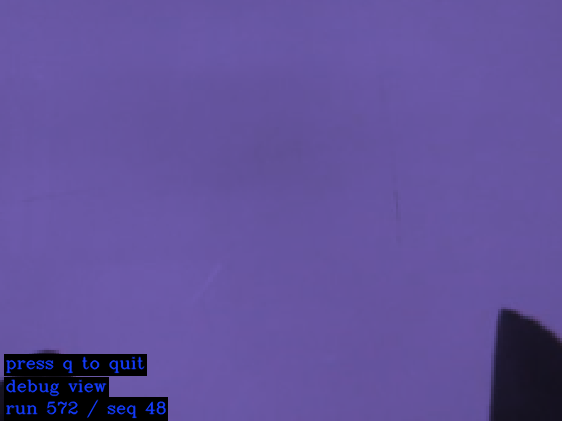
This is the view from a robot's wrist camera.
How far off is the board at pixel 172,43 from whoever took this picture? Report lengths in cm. 33.3 cm
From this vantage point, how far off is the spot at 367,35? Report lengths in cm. 33.2 cm
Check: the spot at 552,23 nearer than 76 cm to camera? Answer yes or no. Yes
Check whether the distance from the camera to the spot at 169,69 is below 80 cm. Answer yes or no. Yes
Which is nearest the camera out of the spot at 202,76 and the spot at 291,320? The spot at 202,76
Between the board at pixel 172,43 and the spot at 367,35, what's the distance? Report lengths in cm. 8.7 cm
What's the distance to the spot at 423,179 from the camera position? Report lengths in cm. 36.0 cm
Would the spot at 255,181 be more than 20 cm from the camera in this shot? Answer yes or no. Yes
